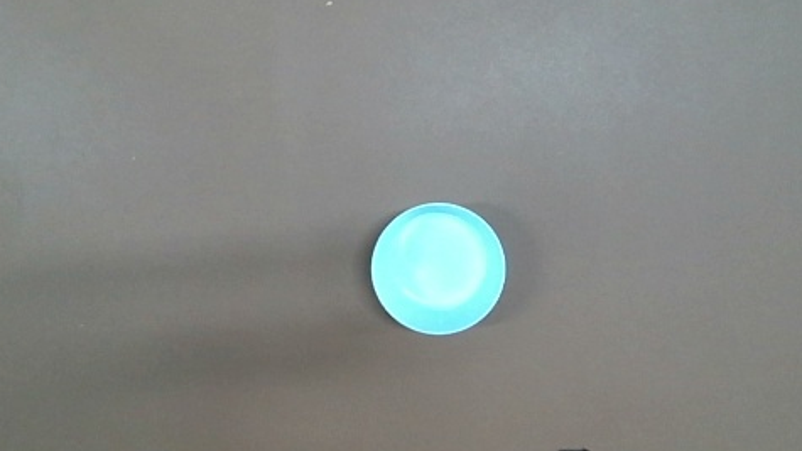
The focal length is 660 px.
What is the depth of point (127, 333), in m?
0.651
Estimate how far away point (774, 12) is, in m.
0.589
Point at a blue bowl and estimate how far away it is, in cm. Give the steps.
Pixel: (436, 257)
Edges: (372, 268), (505, 268)
Size in pixels = 505 − 372 = 133 px
True size ≈ 12.3 cm
Distance from the camera = focal length × true size ÷ size in pixels = 660 × 12.3 ÷ 133 = 61.0 cm
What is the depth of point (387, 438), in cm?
65.5
